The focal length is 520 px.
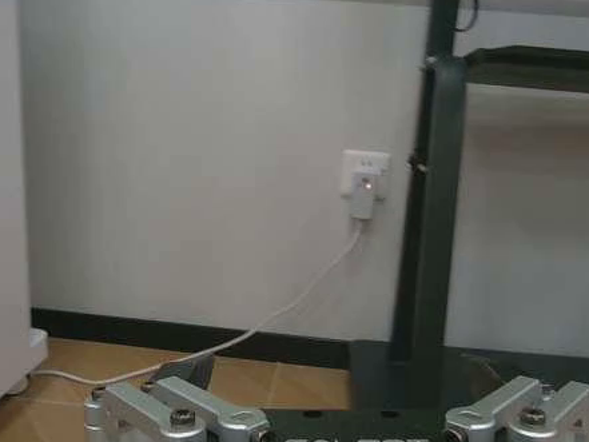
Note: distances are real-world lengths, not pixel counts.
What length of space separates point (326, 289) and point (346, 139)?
0.289m

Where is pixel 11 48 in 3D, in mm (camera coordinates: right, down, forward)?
(-386, -235, 734)

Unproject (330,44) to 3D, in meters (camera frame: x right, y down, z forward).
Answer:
(0.064, -0.309, 0.930)

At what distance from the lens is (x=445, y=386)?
2.650 ft

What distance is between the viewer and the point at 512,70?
676mm

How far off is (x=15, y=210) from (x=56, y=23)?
400 millimetres

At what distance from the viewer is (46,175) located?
1033mm

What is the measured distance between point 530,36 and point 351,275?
527mm

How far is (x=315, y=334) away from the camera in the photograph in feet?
3.394

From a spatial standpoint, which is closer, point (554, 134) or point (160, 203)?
point (554, 134)

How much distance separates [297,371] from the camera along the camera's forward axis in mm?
1011

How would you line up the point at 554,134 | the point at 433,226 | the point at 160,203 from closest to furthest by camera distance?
the point at 433,226 < the point at 554,134 < the point at 160,203

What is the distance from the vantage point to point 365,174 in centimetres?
94.4

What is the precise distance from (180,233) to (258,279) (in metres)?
0.176

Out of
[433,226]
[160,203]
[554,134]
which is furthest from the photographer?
[160,203]

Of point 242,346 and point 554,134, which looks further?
point 242,346

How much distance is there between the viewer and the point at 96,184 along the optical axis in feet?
3.366

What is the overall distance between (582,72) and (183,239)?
727mm

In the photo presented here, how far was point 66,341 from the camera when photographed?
1.071 metres

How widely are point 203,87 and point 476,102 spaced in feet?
1.600

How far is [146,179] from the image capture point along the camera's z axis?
1013mm

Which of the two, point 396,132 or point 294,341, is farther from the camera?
point 294,341

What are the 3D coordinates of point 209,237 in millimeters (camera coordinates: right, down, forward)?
(-165, 32, 1021)
